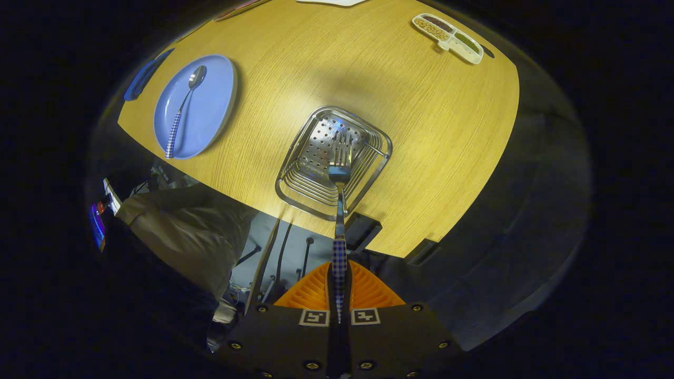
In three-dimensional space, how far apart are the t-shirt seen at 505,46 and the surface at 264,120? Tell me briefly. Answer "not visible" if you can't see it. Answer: not visible
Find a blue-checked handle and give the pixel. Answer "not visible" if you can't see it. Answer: 339,264
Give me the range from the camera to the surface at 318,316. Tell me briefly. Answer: The scene depth at the surface at 318,316 is 6.1 centimeters.
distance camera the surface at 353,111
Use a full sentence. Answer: Judging by eye, the surface at 353,111 is 20.6 centimeters from the camera.
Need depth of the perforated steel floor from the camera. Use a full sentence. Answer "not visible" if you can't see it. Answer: From where the picture was taken, the perforated steel floor is about 21.8 centimeters away.
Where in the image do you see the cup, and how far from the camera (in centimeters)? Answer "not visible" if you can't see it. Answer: not visible
